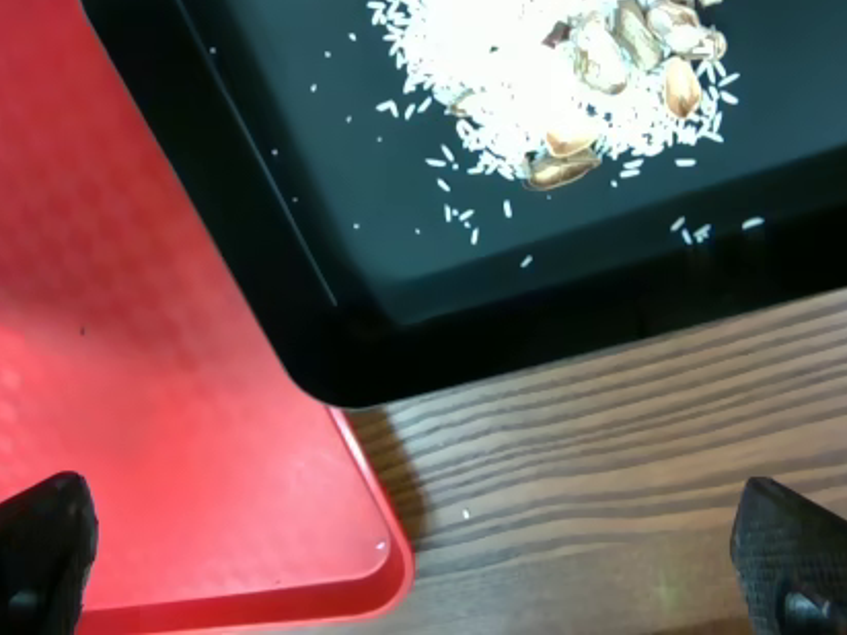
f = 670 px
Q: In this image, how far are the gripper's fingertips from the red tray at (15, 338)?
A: Approx. 30.5 centimeters.
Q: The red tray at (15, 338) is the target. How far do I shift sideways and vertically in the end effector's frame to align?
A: Left 19.8 centimeters; down 9.8 centimeters.
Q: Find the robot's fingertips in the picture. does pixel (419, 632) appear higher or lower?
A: Lower.
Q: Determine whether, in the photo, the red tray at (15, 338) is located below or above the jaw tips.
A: Above.
